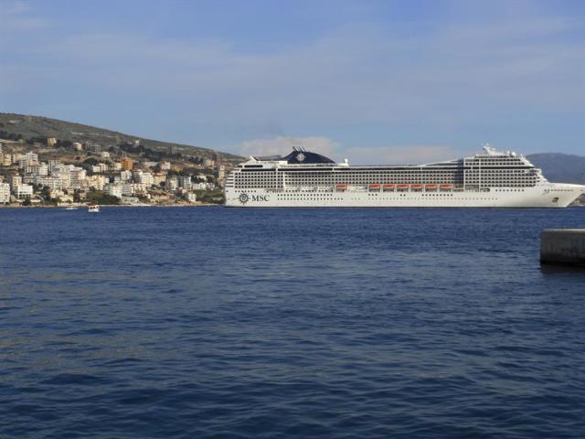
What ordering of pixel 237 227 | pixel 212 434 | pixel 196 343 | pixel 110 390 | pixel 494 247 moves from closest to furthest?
pixel 212 434 → pixel 110 390 → pixel 196 343 → pixel 494 247 → pixel 237 227

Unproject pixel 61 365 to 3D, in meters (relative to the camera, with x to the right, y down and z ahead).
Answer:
(-4.39, 2.77, 13.70)

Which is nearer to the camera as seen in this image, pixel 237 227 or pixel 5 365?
pixel 5 365

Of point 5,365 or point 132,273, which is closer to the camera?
point 5,365

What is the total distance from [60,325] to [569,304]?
1393 centimetres

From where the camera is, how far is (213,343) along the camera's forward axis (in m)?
15.4

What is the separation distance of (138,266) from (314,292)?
38.6ft

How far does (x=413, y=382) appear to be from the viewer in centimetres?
1223

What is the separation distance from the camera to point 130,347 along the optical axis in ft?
49.6

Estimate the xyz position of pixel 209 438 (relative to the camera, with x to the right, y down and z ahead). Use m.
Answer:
(-1.12, 2.96, 9.73)

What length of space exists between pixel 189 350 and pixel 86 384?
2846mm

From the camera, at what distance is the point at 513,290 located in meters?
23.7

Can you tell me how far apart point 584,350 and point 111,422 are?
951cm

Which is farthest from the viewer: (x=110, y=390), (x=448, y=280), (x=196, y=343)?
(x=448, y=280)

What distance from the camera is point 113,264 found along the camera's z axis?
33188 mm

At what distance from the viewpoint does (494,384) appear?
12148 mm

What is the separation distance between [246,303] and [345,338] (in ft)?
19.1

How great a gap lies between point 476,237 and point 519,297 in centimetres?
2977

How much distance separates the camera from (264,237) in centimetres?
5294

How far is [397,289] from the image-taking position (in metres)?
23.8

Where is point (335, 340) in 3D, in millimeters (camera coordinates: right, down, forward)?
(939, 2620, 15594)

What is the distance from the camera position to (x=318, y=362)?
13664 millimetres

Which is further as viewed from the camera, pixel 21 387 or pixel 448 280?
pixel 448 280
